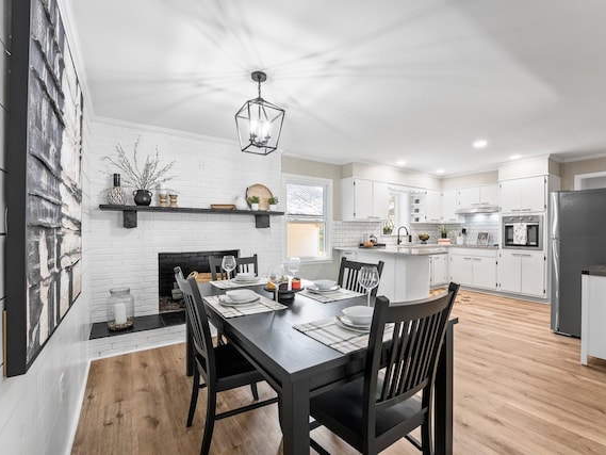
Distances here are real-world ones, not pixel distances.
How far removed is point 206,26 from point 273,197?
8.98 feet

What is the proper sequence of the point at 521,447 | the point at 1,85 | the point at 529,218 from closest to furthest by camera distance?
the point at 1,85
the point at 521,447
the point at 529,218

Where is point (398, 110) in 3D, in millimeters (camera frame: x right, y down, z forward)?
(995, -1214, 3150)

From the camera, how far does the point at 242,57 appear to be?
220cm

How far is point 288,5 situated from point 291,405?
196cm

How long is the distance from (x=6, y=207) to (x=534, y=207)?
624 centimetres

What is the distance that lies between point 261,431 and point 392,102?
2936 mm

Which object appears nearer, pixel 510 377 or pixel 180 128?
pixel 510 377

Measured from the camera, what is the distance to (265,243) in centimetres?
451

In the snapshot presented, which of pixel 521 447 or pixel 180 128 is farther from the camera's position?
pixel 180 128

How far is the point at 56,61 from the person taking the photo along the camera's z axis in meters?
1.34

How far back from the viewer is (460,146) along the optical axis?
4.45 metres

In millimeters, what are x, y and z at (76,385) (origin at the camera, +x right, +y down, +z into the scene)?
(-1549, 1078, 2126)

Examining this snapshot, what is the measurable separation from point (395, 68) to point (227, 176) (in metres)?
2.62

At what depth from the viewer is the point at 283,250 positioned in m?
4.80

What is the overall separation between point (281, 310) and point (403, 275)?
10.3ft

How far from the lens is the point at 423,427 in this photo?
1.41 meters

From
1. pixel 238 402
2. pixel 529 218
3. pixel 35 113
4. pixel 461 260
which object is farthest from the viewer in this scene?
pixel 461 260

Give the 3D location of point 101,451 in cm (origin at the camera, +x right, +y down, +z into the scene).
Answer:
(-116, 129, 178)

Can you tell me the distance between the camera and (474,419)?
6.60 ft

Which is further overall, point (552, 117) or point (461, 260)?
point (461, 260)

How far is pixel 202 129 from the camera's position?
3.80 m

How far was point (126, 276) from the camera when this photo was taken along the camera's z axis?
352 centimetres
